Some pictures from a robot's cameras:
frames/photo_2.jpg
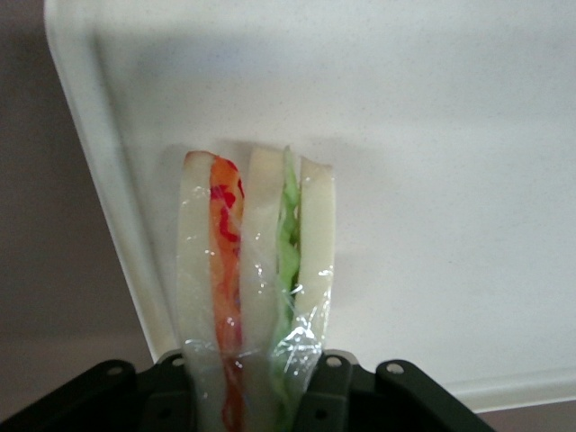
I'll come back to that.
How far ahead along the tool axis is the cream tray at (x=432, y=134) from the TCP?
0.5 centimetres
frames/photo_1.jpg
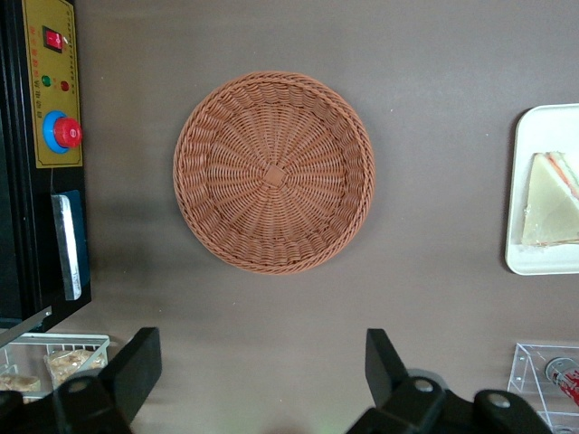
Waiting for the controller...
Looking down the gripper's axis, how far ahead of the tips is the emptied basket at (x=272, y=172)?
39.8 centimetres
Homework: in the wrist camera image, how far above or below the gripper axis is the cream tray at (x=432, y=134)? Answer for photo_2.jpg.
up: 9.1 centimetres
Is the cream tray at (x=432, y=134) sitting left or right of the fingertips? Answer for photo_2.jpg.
right
